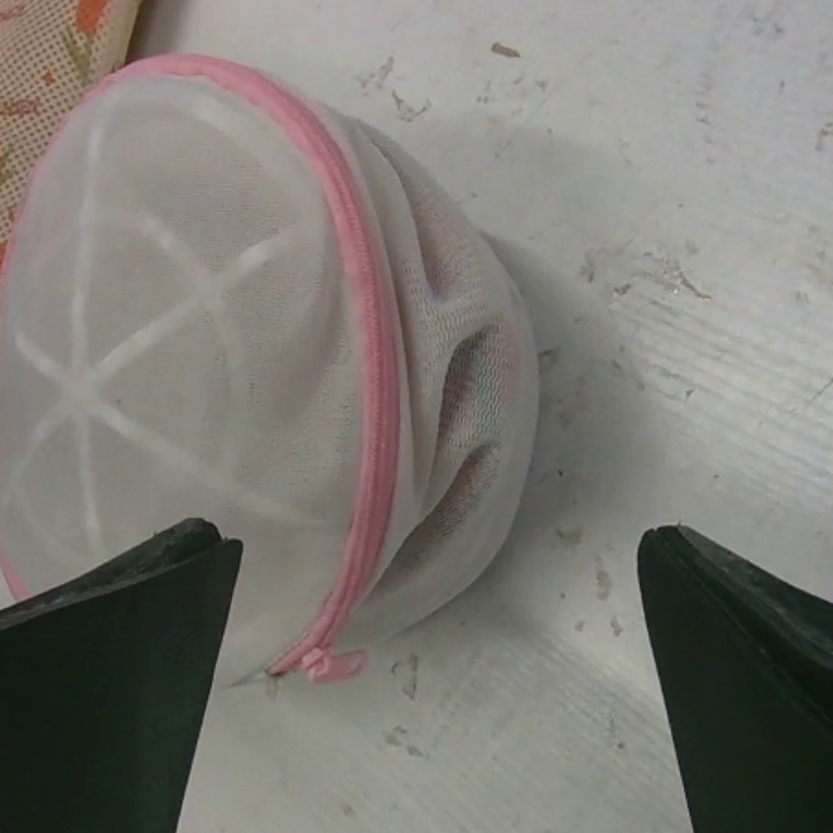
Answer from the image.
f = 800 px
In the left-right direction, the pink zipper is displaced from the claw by 0.03 m left.
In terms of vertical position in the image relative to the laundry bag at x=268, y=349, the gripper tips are further down.
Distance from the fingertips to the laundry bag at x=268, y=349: 0.06 m.
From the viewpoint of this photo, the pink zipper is 0.19 m away.
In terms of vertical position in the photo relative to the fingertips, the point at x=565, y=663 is further down.
